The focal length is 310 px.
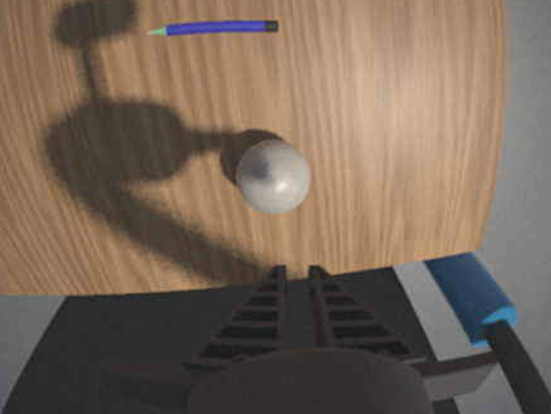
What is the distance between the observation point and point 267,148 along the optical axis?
0.706 feet

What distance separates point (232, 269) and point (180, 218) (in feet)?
0.249

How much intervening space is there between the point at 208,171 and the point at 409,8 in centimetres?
22.1

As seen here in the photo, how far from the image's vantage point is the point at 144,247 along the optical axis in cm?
29.8

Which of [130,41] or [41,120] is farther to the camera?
[41,120]

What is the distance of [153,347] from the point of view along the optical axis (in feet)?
1.842

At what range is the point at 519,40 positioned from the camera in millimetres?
846

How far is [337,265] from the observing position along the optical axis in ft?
1.029

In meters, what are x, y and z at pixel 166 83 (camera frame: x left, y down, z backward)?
(0.088, -0.100, -0.227)

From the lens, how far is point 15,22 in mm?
182

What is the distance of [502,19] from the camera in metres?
0.197

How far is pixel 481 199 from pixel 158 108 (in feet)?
1.075

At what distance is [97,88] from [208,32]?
0.107 m

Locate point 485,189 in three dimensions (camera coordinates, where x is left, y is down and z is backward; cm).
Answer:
(-22.2, -2.1, -27.7)

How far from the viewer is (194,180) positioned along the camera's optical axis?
266 mm
